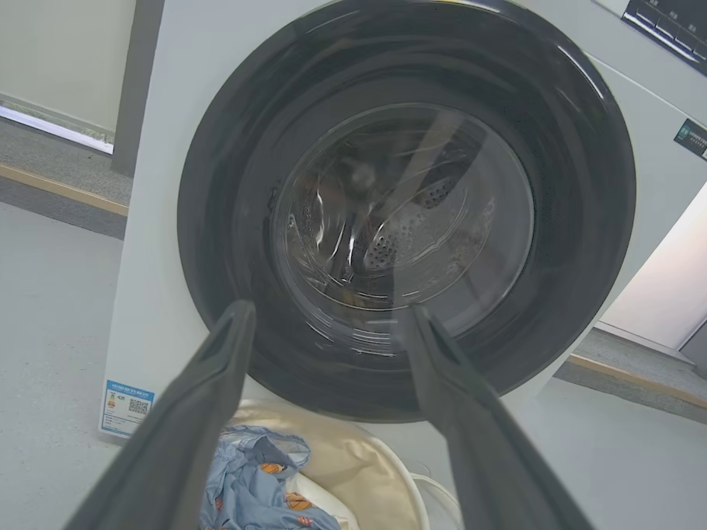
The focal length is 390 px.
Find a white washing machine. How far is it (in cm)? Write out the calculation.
Pixel: (447, 156)
Opposite edges: (136, 171), (653, 249)
Size in the image = sqrt((653 - 136)^2 + (249 - 171)^2) = 523 px
Physical size ≈ 59.7 cm
Depth = focal length * physical size / size in the image = 390 * 59.7 / 523 = 44.5 cm
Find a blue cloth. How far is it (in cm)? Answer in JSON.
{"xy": [264, 523], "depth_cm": 41.1}
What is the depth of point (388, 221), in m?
0.472
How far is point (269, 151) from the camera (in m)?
0.388
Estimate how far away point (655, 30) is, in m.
0.346
